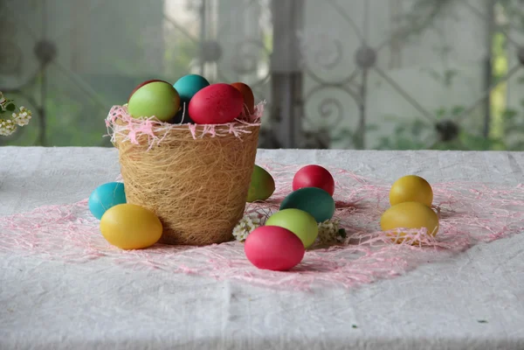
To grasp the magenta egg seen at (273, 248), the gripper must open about 0.039 m.
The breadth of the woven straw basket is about 0.123 m.
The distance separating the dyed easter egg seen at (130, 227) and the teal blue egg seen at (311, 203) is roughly 0.190 m.
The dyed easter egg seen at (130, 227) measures 0.043 m across.
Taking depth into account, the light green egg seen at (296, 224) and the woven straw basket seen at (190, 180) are 0.110 m apart.
